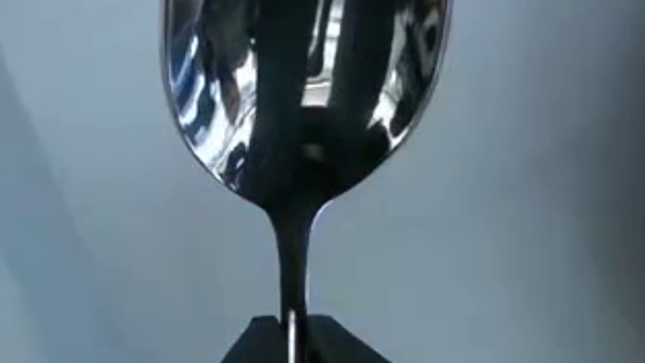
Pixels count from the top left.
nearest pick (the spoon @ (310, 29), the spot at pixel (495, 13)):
The spoon @ (310, 29).
